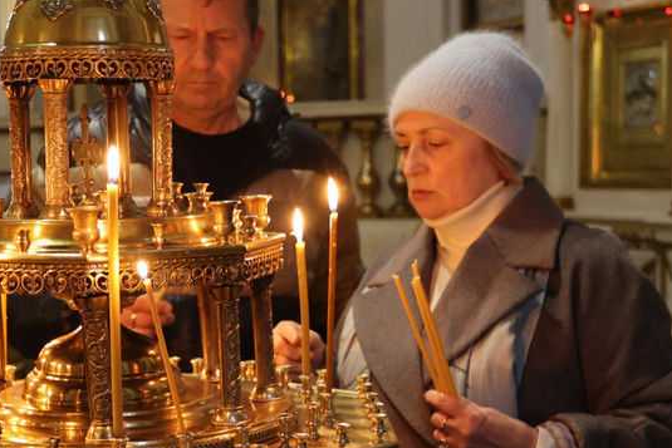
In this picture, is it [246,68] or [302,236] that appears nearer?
[302,236]

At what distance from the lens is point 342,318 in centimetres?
247

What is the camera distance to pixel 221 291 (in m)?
1.77

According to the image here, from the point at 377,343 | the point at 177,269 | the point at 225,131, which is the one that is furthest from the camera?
the point at 225,131

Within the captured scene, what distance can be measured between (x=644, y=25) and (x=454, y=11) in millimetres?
3760

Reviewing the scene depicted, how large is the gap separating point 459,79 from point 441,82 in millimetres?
27

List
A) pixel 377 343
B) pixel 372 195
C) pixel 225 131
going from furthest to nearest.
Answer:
pixel 372 195, pixel 225 131, pixel 377 343

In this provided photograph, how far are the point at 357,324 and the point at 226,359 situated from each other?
45 centimetres

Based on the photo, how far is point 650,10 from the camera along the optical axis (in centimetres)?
742

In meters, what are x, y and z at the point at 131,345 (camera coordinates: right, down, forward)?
(-0.29, 0.17, 1.86)

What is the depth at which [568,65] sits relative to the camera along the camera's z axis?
26.2 ft

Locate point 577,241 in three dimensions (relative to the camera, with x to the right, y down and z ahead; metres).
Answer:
(0.37, 0.03, 2.09)

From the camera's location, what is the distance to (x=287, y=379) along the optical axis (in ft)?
6.87

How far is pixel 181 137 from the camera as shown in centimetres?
250

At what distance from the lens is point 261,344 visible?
189 cm

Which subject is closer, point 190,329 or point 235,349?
point 235,349

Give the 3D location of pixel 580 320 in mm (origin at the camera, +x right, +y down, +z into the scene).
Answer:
(370, 148, 2057)

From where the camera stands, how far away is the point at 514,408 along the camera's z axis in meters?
2.02

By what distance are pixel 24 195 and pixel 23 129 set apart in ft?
0.31

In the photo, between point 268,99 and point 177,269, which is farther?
point 268,99

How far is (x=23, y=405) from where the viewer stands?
1.81 m

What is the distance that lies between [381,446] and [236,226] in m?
0.36

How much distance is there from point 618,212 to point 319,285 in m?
5.34
